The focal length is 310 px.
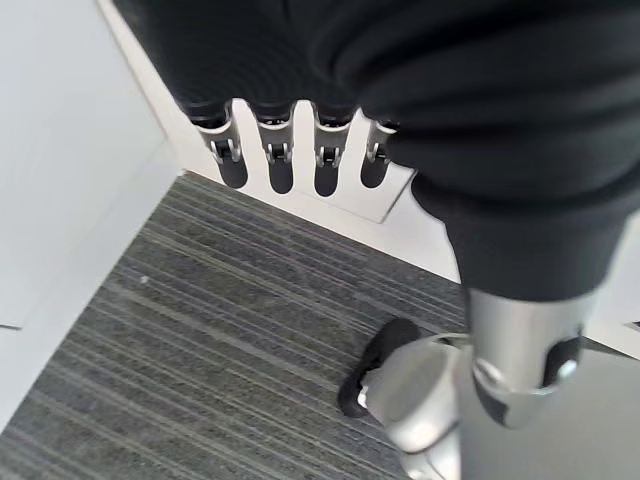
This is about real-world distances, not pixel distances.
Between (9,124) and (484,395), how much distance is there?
1.646 feet

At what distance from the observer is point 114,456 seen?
473 millimetres

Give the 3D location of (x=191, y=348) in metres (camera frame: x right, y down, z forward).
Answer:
(-0.236, 0.156, 0.536)

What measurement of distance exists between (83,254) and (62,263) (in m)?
0.033

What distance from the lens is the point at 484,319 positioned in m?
0.079

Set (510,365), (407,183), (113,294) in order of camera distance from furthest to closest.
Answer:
(113,294) > (407,183) > (510,365)

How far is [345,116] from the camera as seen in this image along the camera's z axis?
11.8 cm

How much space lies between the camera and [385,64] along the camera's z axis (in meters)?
0.052

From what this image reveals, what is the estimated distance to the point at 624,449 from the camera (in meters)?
0.129

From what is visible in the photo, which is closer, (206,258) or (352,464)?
(352,464)

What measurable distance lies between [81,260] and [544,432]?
0.620 metres

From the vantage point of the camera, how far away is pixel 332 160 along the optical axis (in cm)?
15.7

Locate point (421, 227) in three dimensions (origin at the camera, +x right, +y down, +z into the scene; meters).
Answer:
(0.148, -0.049, 0.499)

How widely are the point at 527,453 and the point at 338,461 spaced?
433mm

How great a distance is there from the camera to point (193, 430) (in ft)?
1.625

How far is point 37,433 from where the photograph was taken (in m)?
0.473

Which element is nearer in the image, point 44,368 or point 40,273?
point 40,273

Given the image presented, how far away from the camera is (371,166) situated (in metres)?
0.157

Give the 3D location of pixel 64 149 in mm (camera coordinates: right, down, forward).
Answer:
(-346, -142, 405)

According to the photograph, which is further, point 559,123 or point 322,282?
point 322,282

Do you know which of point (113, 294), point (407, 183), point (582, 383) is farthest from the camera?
point (113, 294)

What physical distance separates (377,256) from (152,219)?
448 millimetres

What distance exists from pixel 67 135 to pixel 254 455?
1.731 ft
